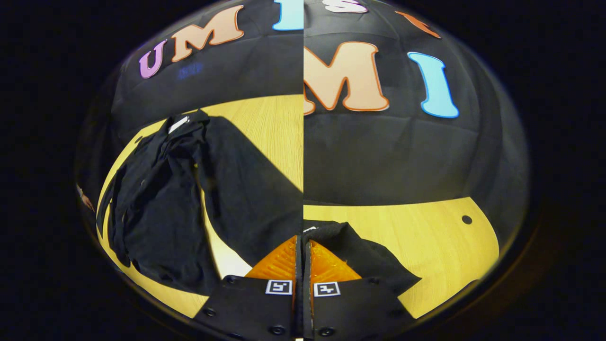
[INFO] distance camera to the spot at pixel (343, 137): 0.455 meters
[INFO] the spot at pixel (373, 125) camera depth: 0.409 meters
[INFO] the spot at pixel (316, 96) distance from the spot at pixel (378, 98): 0.193 meters
